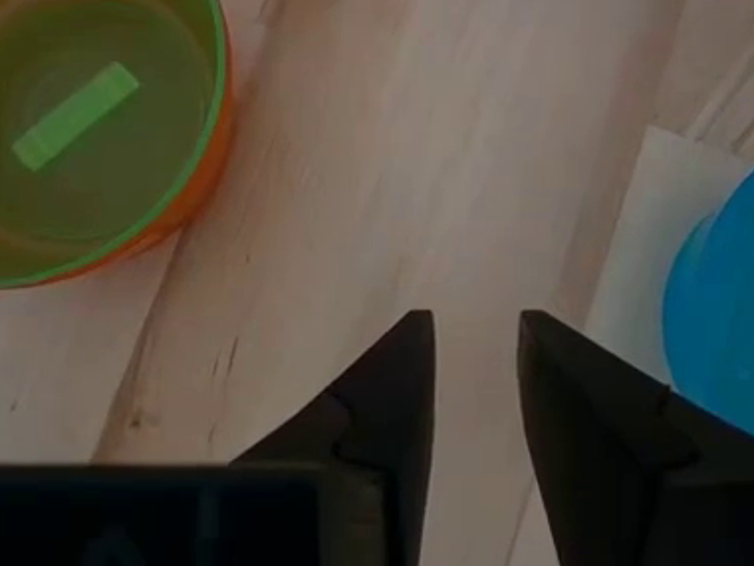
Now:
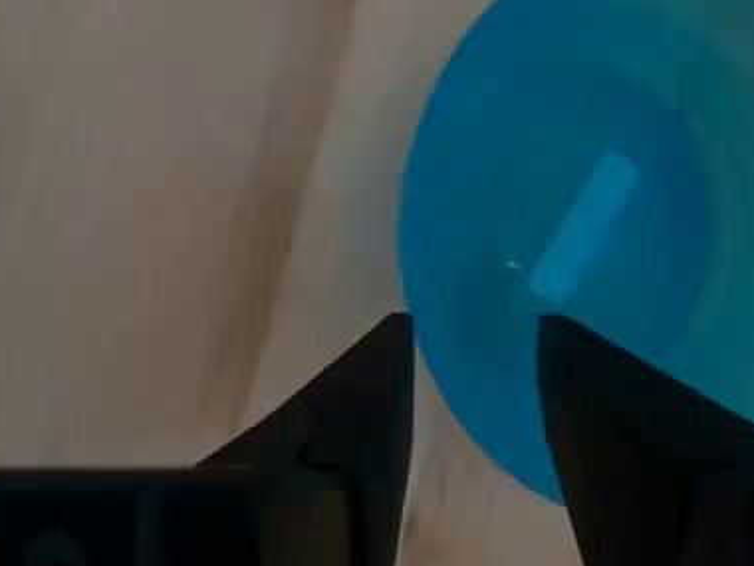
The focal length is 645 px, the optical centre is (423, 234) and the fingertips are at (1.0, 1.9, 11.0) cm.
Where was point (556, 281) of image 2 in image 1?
out of view
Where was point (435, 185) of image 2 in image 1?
[690, 295]
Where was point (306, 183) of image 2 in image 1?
[594, 291]
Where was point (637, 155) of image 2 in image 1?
out of view
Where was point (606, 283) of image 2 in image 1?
out of view
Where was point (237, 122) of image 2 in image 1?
[550, 241]
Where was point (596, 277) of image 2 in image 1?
out of view
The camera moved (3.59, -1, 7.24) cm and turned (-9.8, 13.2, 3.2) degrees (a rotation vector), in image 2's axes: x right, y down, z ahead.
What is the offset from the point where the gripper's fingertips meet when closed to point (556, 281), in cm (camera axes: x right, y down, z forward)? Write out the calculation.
Same point in image 1: out of view, so can't triangulate
Depth by eye ≈ 17.3 cm
Right of the camera = (x - centre x) × depth / focal length = (556 - 423) × 17.3 / 645 = 3.6 cm
Down from the camera = (y - centre y) × depth / focal length = (281 - 234) × 17.3 / 645 = 1.3 cm
From the fingertips = (right, down, depth) - fingertips = (3.6, 1.3, 17.3) - (1.0, 1.9, 11.0) = (2.6, -0.6, 6.3) cm
Is that point where the fingertips would close? no
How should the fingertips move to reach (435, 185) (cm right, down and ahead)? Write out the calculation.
Same point in image 1: (690, 295)
Lens distortion: small
Corrected for the turn = (690, 295) rotated by (9.8, -13.2, -3.2) degrees = (528, 174)
Disparity in x = 528 - 435 = 93 px
Pixels from centre = 528 - 423 = 105 px
Depth = (focal length × move right - pixels from centre × move ahead) / disparity = (645 × 3.59 - 105 × 7.24) / 93 = (2315.55 - 760.2) / 93 = 1555.35 / 93 = 16.7 cm
Right of the camera = (x - centre x) × depth / focal length = (435 - 423) × 16.7 / 645 = 0.3 cm
Down from the camera = (y - centre y) × depth / focal length = (185 - 234) × 16.7 / 645 = -1.3 cm
From the fingertips = (right, down, depth) - fingertips = (0.3, -1.3, 16.7) - (1.0, 1.9, 11.0) = (-0.7, -3.2, 5.7) cm
Is that point where the fingertips would close? no
